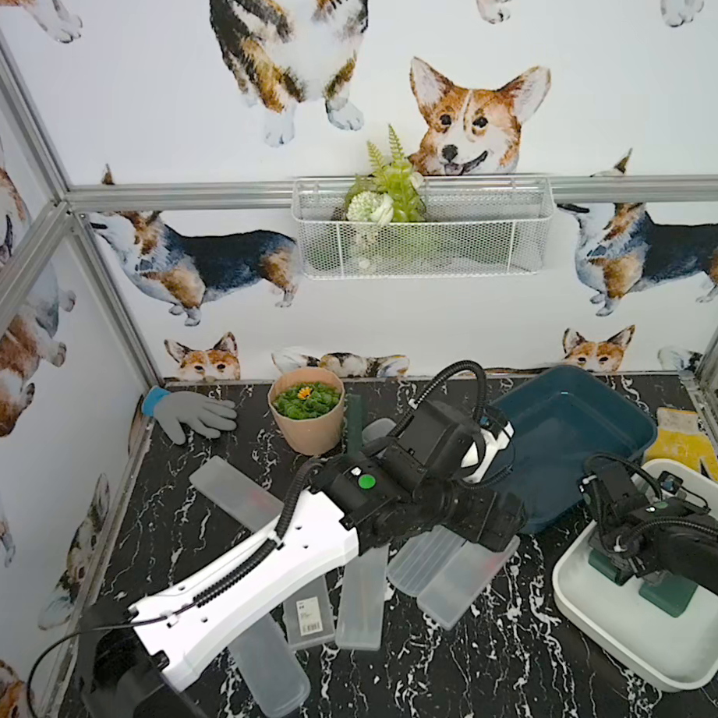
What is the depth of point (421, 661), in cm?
86.6
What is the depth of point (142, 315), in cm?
113.4
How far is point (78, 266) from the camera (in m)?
1.004
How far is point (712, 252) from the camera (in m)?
1.069
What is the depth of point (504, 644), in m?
0.884
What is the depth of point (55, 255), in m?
0.888
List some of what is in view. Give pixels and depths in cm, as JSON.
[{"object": "dark green case", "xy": [357, 391], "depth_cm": 122.8}, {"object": "teal storage box", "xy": [590, 435], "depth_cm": 107.7}, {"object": "artificial fern with flower", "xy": [383, 209], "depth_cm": 83.1}, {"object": "clear case with pink item", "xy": [252, 505], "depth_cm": 102.5}, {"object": "grey work glove", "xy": [178, 411], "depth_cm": 118.6}, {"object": "pink pot with green plant", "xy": [308, 404], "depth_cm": 103.3}]
